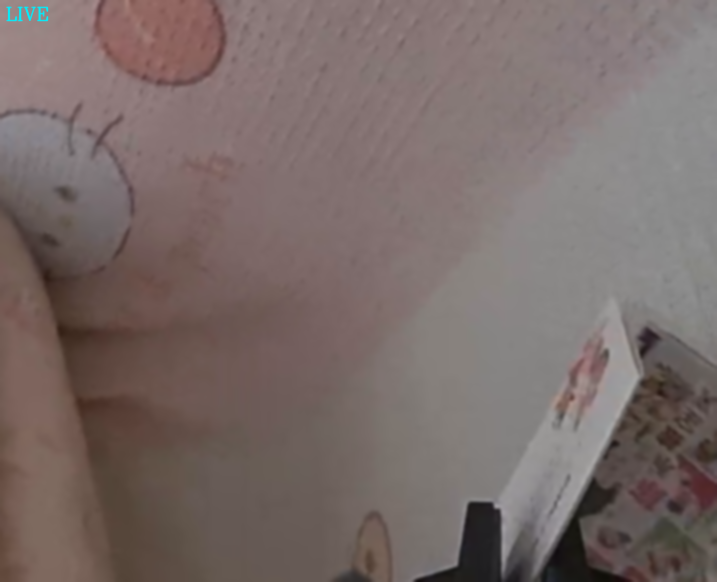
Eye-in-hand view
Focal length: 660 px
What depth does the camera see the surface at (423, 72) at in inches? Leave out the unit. 10.1
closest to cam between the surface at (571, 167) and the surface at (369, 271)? surface at (571, 167)
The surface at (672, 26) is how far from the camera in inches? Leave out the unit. 7.7
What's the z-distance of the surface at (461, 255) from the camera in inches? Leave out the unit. 12.3
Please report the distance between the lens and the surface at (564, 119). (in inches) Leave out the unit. 9.7
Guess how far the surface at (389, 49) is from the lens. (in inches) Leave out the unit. 10.0
